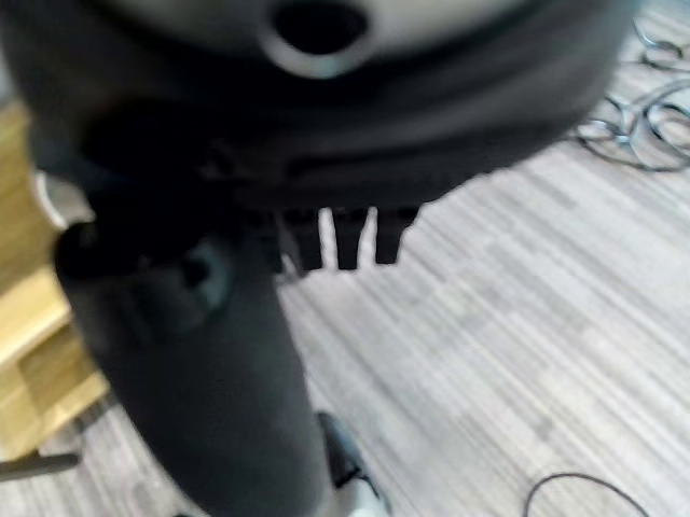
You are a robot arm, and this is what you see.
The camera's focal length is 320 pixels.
depth from camera for the surface at x=261, y=374
A: 5.7 centimeters
B: 3.8 centimeters
C: 2.6 centimeters
D: 8.5 centimeters
D
In three-dimensional space, how far apart are the surface at x=261, y=374 and the surface at x=464, y=333?
A: 52.8 centimeters
B: 93.8 centimeters
A
Determine the distance from the surface at x=485, y=367 to the surface at x=88, y=480.
A: 134.9 centimeters
B: 68.1 centimeters
B
Range to the surface at x=464, y=333?
A: 55.5 centimeters
B: 32.6 centimeters
C: 94.4 centimeters
D: 19.2 centimeters
A
Of the surface at x=14, y=155 and the surface at x=88, y=480, which has the smaller depth?
A: the surface at x=14, y=155
B: the surface at x=88, y=480
A
Need depth of the surface at x=559, y=425 from the camera.
A: 105.6 centimeters
B: 49.3 centimeters
C: 226.3 centimeters
B
